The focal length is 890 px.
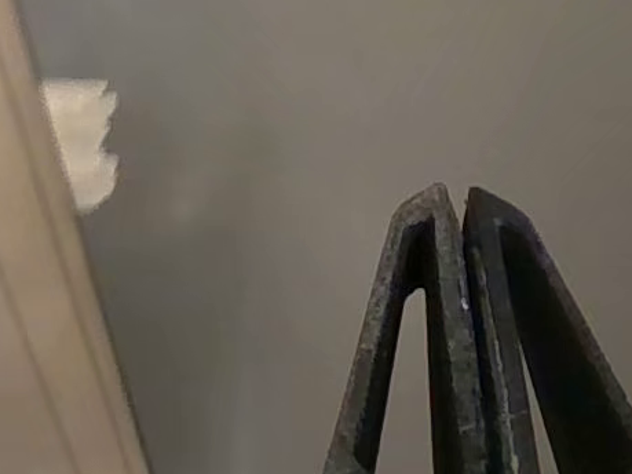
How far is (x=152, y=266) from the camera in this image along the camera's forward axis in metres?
0.628

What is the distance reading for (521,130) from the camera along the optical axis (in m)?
0.565

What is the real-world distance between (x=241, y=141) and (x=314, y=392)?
0.257 meters

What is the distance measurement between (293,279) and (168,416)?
0.187 m

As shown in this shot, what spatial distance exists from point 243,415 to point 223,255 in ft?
0.599

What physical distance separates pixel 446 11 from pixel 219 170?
0.575 ft

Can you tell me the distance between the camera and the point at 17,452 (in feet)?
2.975

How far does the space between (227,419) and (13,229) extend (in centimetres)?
23.0

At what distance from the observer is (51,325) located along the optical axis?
2.594 ft

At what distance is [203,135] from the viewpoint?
1.826ft

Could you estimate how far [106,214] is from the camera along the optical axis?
1.954 feet

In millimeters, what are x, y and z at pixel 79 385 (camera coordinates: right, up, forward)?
(-219, -138, 847)

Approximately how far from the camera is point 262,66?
20.72 inches

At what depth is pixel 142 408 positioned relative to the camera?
0.733 metres

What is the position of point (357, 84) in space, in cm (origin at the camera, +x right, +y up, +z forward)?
(2.6, 9.2, 53.7)

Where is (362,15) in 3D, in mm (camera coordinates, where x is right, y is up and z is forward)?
(27, 126, 507)

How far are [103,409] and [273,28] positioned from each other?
496 mm

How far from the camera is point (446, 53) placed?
525 mm
